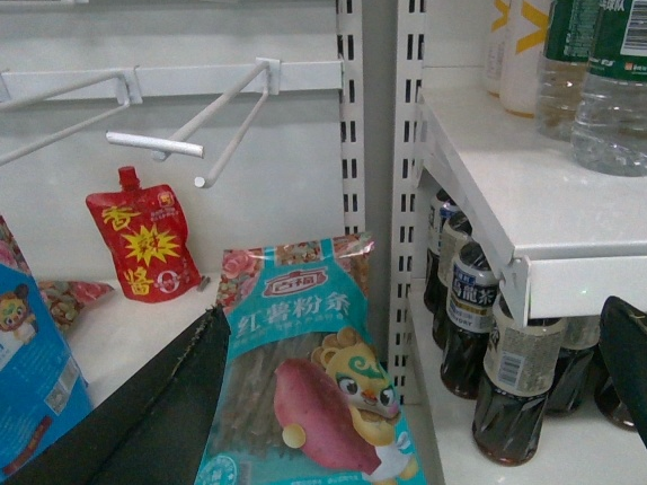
* **horizontal and vertical end effector correction for the teal snack bag at (309, 414):** Left by 0.058 m, then down by 0.248 m
* **axial distance tip to the red label at (299, 281):** 0.351 m
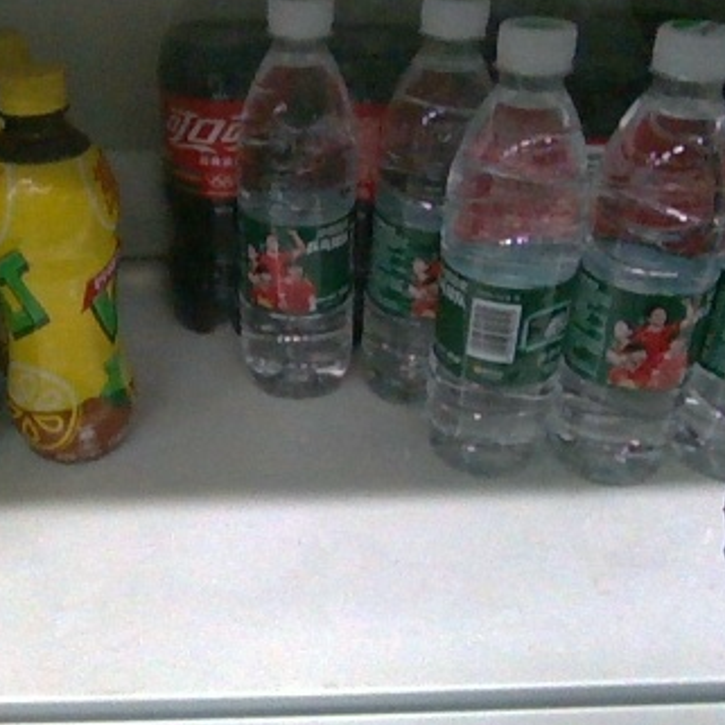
* **axial distance tip to the red label at (204, 129):** 0.401 m
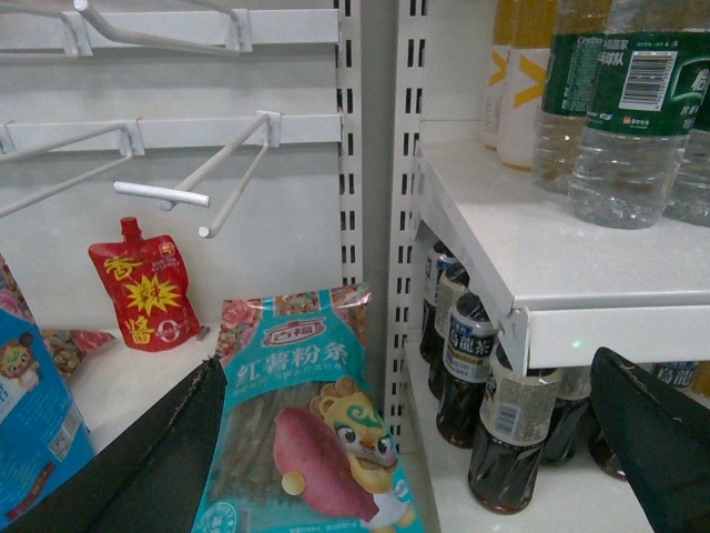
* **axial distance tip to the teal snack bag at (306, 460):** 0.165 m
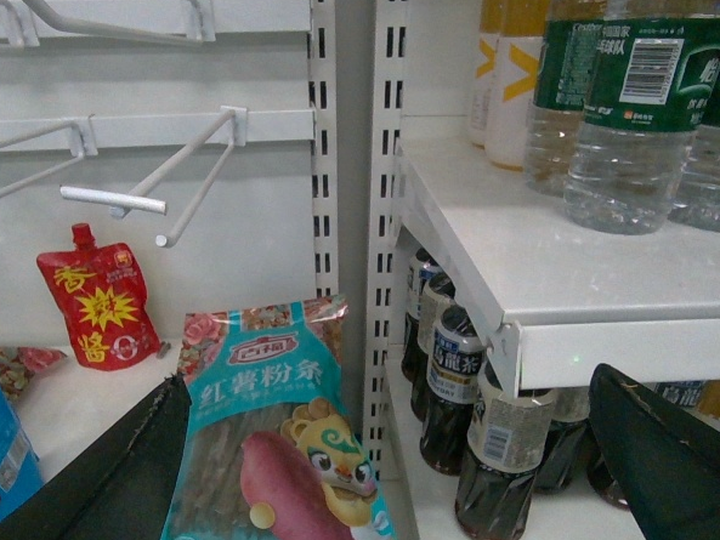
* **axial distance tip to the bottle at (656, 62):** 0.201 m
